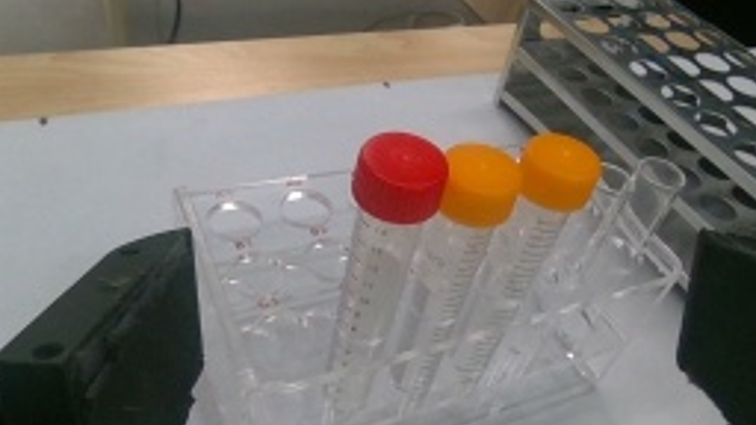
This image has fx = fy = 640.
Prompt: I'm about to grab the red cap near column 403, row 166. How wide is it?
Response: Something like 1.9 centimetres.

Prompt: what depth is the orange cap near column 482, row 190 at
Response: The camera is 15.0 centimetres from the orange cap near column 482, row 190.

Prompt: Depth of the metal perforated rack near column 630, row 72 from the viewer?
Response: Approximately 31.2 centimetres.

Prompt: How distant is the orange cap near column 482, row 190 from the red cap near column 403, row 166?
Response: 2.2 centimetres or so.

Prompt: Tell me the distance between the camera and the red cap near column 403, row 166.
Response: Looks like 14.1 centimetres.

